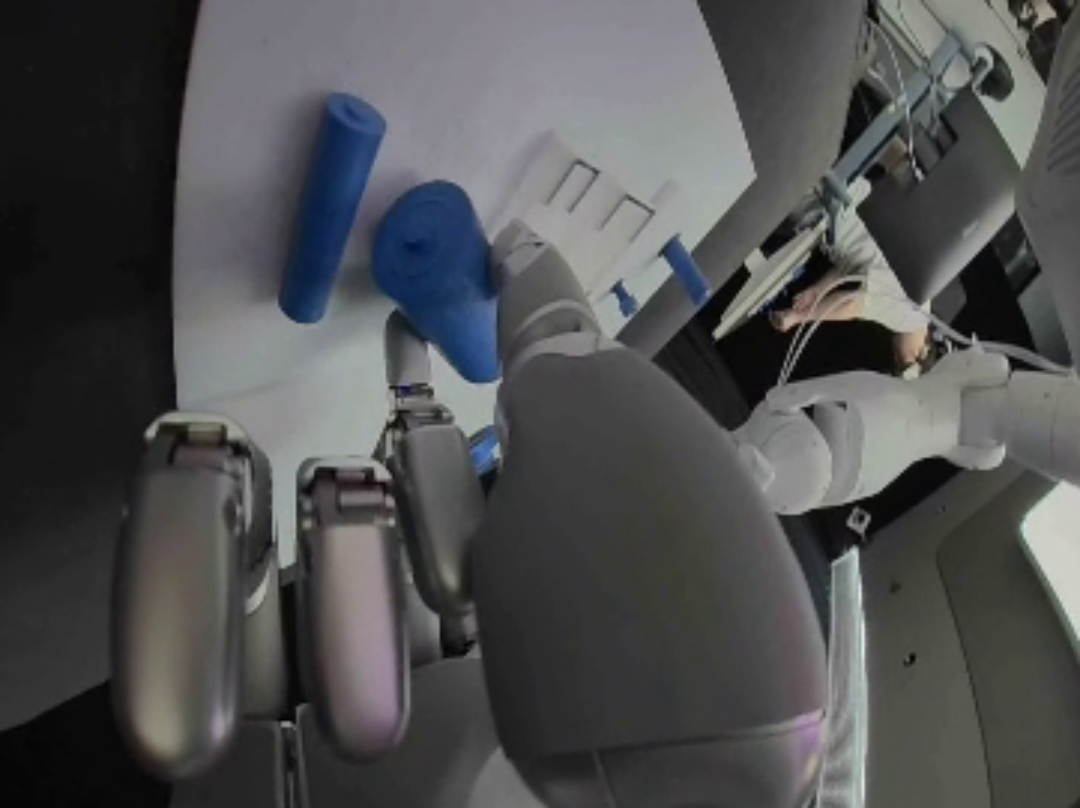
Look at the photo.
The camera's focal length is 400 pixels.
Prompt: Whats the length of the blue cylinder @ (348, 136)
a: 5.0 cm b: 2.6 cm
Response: a

